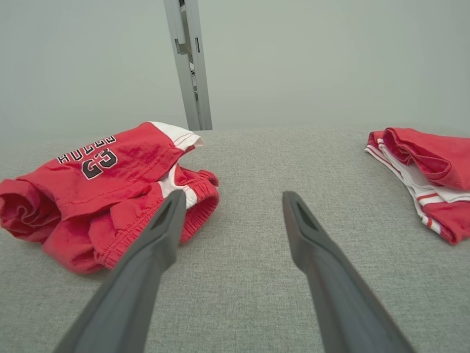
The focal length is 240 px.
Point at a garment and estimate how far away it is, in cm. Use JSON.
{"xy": [79, 207], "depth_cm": 20.3}
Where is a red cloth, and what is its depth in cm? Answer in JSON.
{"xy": [463, 164], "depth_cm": 23.2}
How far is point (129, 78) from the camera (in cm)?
69.6
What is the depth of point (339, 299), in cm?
6.2
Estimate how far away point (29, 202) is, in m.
0.20
